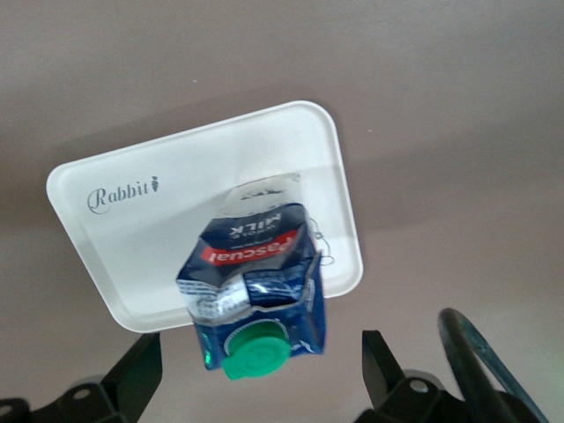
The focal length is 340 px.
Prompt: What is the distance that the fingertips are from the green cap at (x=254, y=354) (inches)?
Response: From the fingertips, the distance to the green cap at (x=254, y=354) comes to 0.4 in.

